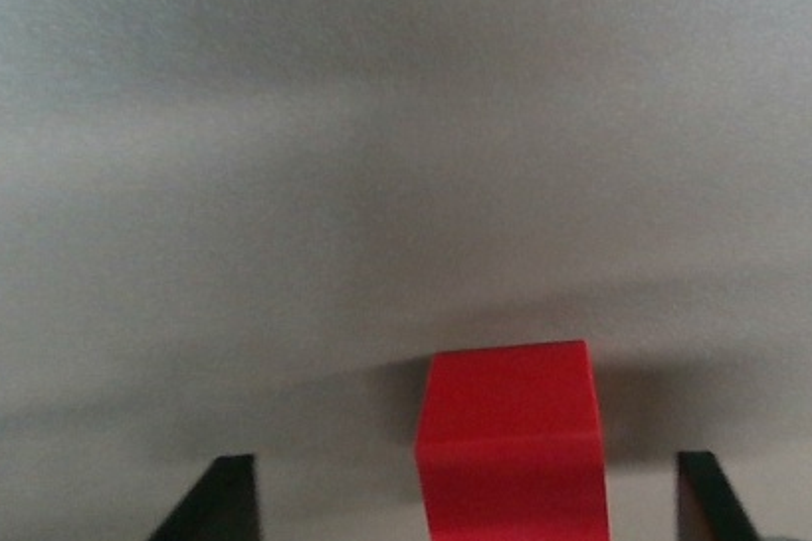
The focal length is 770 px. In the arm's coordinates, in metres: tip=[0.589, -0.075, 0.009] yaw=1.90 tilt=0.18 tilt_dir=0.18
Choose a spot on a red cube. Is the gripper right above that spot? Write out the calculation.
Red cube: pixel (509, 458)
Spot straight below the gripper: (467, 472)
Gap right in the image ≈ 0.010 m
Gap up in the image ≈ 0.014 m
Image right, in the arm's axes = (cos(yaw), sin(yaw)) = (cos(1.90), sin(1.90)) = (-0.323, 0.946)
Image up, in the arm's axes = (-sin(yaw), cos(yaw)) = (-0.946, -0.323)
Move = gap right · image right + gap up · image up = 0.010 · (-0.323, 0.946) + 0.014 · (-0.946, -0.323) = (-0.016, 0.005) m
New position = tip + move = (0.589, -0.075) + (-0.016, 0.005) = (0.573, -0.070) m
Length of the move = √((-0.016)² + 0.005²) = 0.017 m
Lined up (within 0.02 m)? 0.017 < 0.02, so yes
